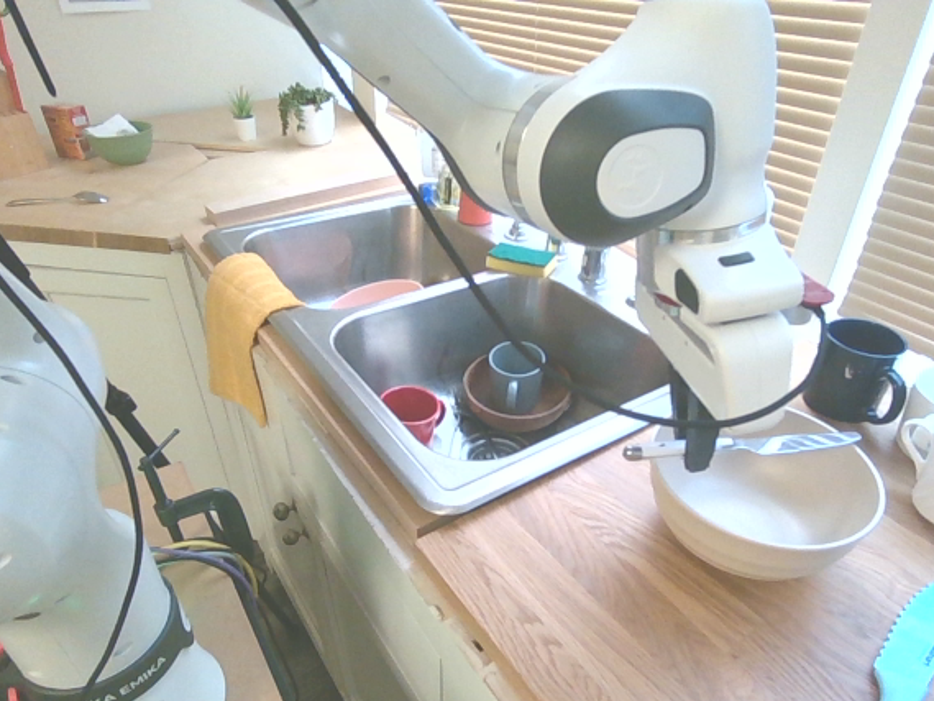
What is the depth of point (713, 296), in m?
0.388
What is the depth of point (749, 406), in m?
0.410
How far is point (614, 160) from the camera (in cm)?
34.5
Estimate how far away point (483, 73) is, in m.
0.426
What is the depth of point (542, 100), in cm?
36.7
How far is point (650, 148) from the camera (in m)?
0.348
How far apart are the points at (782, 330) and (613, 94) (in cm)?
17.5
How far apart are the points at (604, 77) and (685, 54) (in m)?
0.048
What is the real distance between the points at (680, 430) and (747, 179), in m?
0.220
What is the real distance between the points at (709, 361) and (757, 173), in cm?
12.1
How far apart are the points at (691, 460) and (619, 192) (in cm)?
27.0
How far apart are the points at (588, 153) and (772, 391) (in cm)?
19.1
